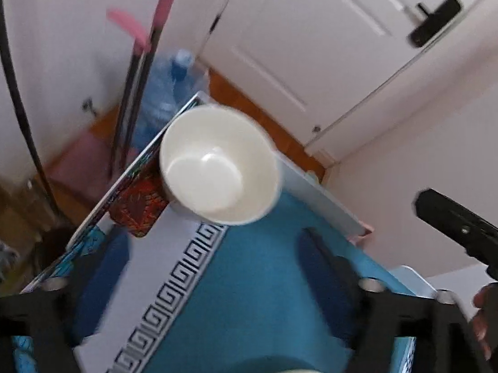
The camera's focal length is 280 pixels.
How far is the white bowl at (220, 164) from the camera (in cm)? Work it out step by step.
True size: about 13.0 cm
Edges: (167, 129), (276, 202)
Size in pixels = sqrt((276 - 167)^2 + (202 - 129)^2) = 131 px
Depth = focal length * true size / size in pixels = 280 * 13.0 / 131 = 27.8 cm
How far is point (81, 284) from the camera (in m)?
0.078
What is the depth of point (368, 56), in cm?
100.7
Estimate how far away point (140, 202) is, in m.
0.258
